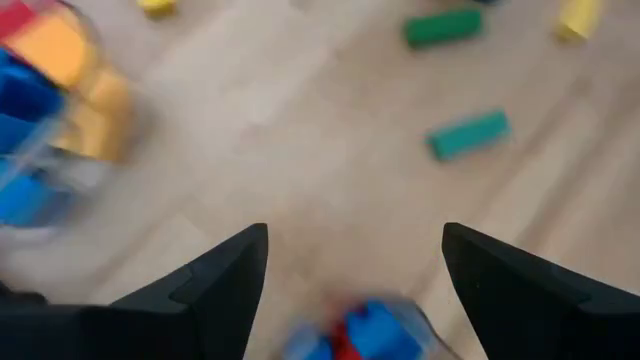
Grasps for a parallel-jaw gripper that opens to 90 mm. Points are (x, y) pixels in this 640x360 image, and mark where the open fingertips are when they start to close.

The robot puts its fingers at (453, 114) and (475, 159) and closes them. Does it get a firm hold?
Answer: Yes

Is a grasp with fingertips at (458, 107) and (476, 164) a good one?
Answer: Yes

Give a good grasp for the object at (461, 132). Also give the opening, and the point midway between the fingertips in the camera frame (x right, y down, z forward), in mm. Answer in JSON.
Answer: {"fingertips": [[457, 112], [475, 160]], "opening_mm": 46, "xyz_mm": [131, -43, 293]}

